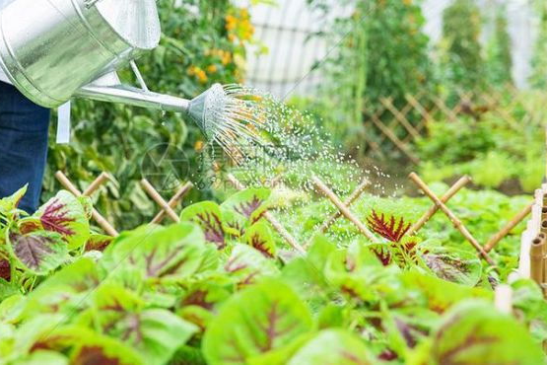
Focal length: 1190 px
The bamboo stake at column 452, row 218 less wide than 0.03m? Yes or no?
Yes.
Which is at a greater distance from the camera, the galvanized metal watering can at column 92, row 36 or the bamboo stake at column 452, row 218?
The bamboo stake, I'd say.
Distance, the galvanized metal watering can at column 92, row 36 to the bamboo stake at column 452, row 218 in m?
That's roughly 1.0m.
